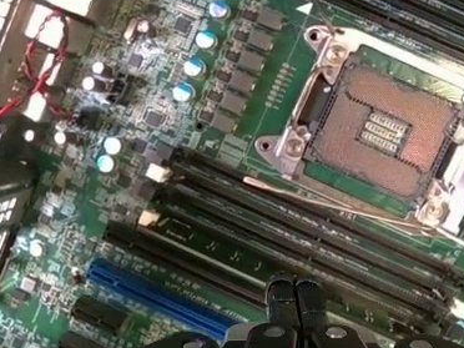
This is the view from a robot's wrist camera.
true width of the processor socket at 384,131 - 5.8 cm
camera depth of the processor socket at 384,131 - 22.7 cm
